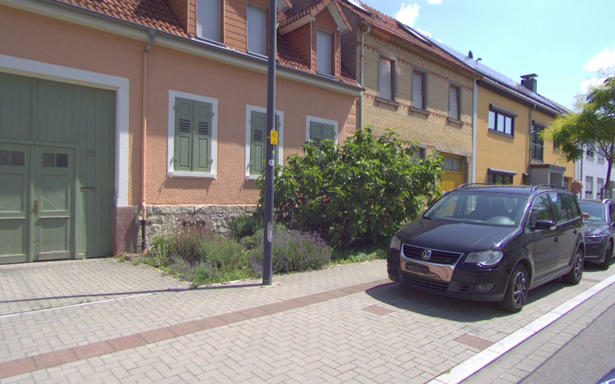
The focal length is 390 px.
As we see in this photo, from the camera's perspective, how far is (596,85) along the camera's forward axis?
1559 cm

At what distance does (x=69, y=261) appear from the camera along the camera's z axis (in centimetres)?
731

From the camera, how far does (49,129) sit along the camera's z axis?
290 inches

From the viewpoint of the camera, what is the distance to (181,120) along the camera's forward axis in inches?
355

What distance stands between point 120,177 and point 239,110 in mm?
3419

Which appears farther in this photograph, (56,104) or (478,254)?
(56,104)

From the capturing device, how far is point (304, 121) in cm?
1161

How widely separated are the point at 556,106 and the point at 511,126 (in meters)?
8.94

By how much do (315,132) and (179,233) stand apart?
5.74m

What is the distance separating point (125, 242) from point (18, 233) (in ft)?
6.26

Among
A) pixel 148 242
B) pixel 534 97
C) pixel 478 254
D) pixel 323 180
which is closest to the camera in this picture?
pixel 478 254

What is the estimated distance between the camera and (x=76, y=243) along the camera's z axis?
25.0 feet

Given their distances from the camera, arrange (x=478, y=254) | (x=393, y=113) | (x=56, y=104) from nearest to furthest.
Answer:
1. (x=478, y=254)
2. (x=56, y=104)
3. (x=393, y=113)

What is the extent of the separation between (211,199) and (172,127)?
190 centimetres

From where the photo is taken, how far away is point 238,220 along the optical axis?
9319 mm

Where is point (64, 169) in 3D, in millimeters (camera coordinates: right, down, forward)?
(-4842, -429, 7575)

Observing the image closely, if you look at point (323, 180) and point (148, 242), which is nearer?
point (148, 242)

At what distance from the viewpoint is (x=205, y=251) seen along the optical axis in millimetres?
7100

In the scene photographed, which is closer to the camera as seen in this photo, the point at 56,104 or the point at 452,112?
the point at 56,104

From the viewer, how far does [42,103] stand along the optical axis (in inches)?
287

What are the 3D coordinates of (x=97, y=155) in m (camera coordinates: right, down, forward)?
(-4.38, -0.73, 7.97)

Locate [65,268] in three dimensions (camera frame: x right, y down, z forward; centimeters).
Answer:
(-429, 130, 673)

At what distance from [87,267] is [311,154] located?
5922mm
